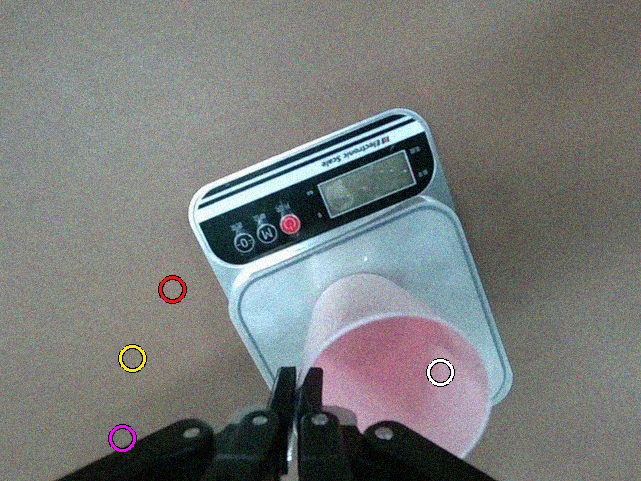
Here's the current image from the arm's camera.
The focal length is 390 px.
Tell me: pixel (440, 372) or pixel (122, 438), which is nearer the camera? pixel (440, 372)
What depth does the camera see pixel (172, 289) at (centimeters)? 26
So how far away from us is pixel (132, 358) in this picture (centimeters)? 27
